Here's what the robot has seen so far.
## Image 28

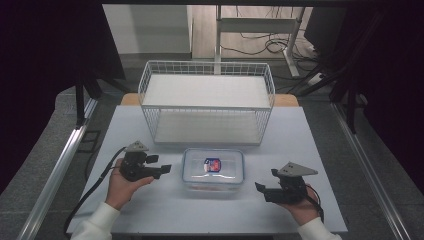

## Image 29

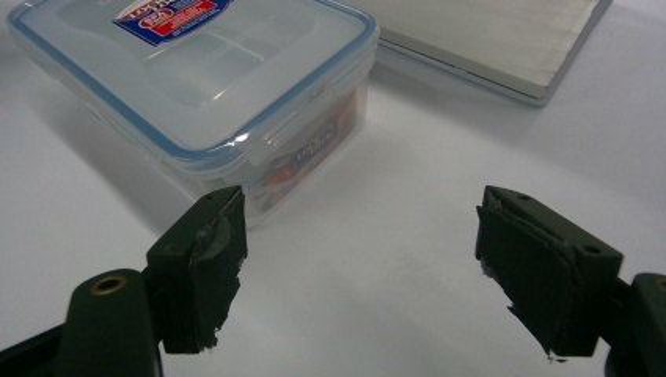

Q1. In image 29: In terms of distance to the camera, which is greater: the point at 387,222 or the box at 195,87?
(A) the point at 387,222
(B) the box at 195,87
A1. A

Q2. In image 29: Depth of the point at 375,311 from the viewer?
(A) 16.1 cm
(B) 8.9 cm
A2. A

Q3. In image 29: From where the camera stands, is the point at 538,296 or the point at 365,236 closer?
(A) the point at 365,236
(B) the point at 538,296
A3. B

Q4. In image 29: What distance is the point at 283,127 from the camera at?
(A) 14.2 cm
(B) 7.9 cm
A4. A

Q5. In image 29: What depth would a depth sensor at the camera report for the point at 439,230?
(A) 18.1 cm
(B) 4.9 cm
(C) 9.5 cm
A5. A

